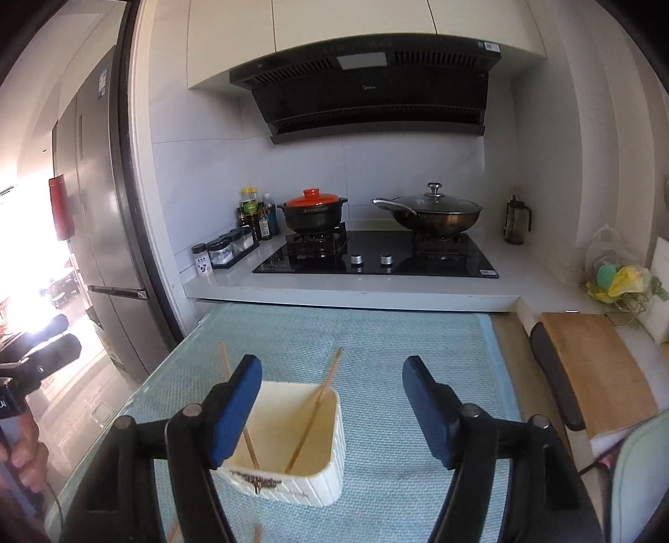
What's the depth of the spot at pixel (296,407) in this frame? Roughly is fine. The camera is 12 inches from the spot at pixel (296,407).
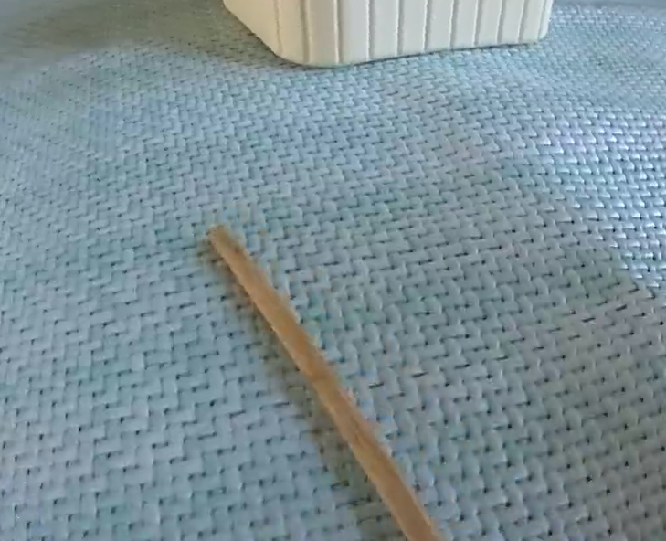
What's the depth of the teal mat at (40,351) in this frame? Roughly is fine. The camera is 6 inches from the teal mat at (40,351).
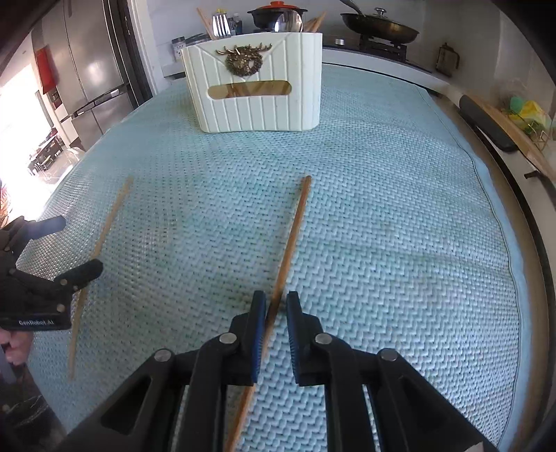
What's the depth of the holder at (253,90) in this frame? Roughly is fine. The camera is 7 inches from the holder at (253,90).
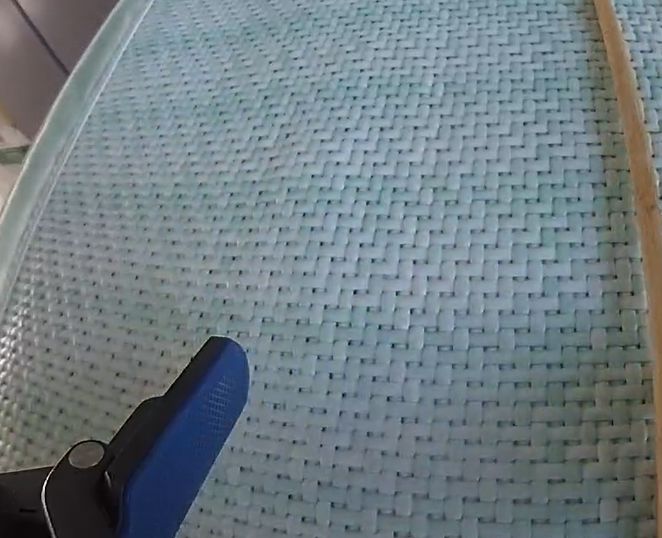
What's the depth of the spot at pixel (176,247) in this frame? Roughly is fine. The camera is 7 inches from the spot at pixel (176,247).
